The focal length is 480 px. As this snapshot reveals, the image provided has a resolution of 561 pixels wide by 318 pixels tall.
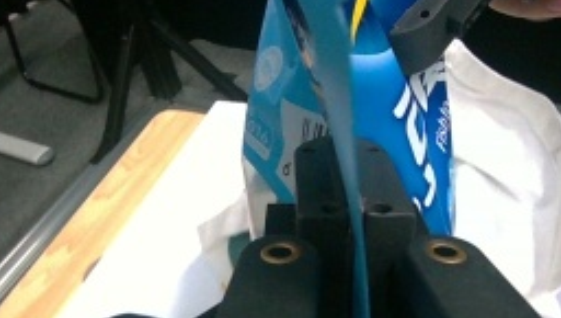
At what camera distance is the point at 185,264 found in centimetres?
45.5

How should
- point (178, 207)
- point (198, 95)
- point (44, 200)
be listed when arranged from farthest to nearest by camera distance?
point (198, 95) → point (44, 200) → point (178, 207)

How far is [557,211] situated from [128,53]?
1382mm

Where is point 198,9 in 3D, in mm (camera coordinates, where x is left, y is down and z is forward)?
(274, -499, 1601)

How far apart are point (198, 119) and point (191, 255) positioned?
22.7 cm

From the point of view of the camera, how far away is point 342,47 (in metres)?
0.066

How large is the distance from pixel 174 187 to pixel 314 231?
46.6cm

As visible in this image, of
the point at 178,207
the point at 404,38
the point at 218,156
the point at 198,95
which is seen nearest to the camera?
the point at 404,38

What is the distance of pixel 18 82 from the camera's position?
1890 mm

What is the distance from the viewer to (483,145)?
41.5cm

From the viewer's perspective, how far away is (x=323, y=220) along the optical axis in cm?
7.8

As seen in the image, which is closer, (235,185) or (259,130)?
(259,130)

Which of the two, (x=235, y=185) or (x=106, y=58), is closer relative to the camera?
(x=235, y=185)

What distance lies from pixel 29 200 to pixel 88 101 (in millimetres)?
456

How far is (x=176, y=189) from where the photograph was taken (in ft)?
1.718

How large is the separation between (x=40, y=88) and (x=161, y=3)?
2.077 ft

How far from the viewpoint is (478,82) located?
42.6cm

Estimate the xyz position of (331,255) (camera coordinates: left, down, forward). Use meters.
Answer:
(-0.009, 0.016, 0.079)

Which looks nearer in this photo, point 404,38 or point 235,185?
point 404,38

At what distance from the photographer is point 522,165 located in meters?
0.402

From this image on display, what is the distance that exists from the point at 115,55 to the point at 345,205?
158.8 cm

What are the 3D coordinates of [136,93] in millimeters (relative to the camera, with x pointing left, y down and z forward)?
(509, -234, 1702)

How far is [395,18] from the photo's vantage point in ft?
0.497
